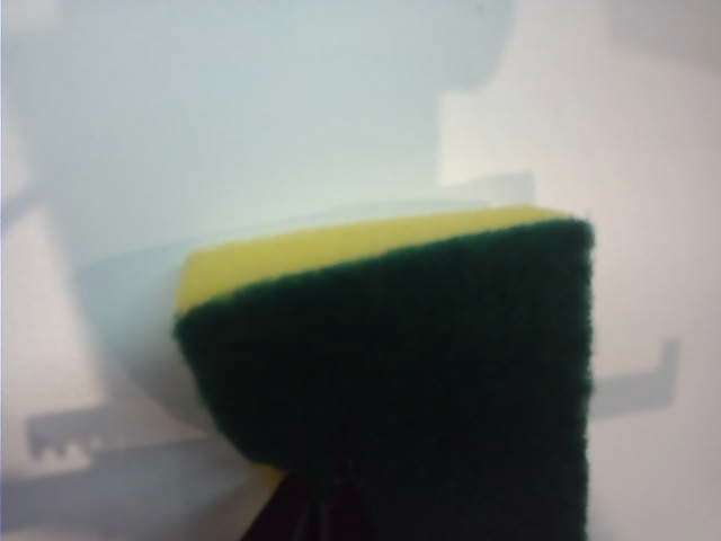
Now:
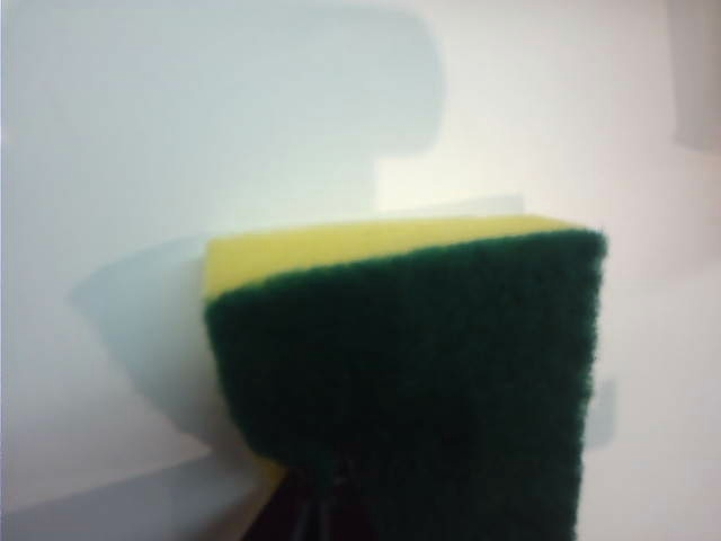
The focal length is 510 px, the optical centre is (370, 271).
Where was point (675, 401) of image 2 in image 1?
out of view
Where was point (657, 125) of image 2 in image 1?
out of view
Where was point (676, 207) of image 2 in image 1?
out of view
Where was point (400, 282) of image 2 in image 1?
moved
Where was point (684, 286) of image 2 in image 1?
out of view
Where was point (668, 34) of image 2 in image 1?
out of view
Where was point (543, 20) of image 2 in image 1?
out of view
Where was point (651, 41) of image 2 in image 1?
out of view
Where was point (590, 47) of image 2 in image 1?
out of view
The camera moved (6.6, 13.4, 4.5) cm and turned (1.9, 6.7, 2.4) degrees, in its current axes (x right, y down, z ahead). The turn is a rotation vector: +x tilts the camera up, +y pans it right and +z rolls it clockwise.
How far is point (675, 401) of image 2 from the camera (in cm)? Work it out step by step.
Match in image 1: out of view, so can't triangulate
Depth by eye ~ 16.0 cm
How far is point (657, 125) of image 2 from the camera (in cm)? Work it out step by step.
Match in image 1: out of view, so can't triangulate
Depth by eye ~ 14.3 cm
